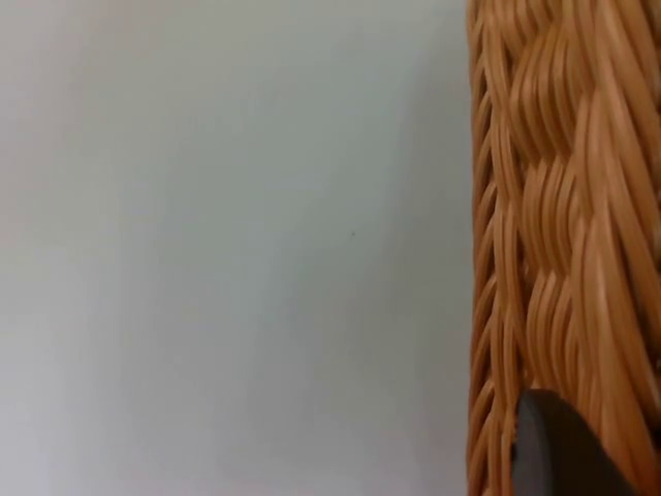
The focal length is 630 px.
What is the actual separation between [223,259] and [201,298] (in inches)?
0.79

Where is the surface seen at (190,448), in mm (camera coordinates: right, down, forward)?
(-61, 81, 272)

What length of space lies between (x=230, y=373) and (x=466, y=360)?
13.4 cm

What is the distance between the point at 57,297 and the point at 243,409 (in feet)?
0.303

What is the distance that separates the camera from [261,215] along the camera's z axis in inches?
11.84

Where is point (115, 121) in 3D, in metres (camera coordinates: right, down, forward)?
(-0.094, -0.059, 0.274)

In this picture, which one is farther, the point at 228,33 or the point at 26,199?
the point at 228,33

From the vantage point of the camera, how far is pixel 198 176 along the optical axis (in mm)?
288

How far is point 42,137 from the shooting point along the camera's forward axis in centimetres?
25.9

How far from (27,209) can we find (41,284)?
3.0 centimetres

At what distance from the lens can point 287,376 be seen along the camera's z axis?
0.297m

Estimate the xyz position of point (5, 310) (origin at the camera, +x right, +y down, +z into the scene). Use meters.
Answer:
(-0.126, 0.020, 0.245)

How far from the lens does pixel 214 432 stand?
0.278 metres

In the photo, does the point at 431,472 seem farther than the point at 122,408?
Yes

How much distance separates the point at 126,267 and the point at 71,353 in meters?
0.041

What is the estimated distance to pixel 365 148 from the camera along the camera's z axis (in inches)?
13.13

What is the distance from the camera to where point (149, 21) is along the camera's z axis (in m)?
0.287

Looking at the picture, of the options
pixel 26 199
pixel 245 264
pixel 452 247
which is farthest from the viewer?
pixel 452 247

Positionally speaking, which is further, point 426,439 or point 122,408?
point 426,439

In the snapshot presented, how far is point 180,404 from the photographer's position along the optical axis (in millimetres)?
272

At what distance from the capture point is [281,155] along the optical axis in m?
0.309

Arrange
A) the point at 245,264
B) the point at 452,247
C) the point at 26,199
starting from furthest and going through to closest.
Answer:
the point at 452,247 → the point at 245,264 → the point at 26,199

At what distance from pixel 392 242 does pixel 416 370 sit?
6.8cm
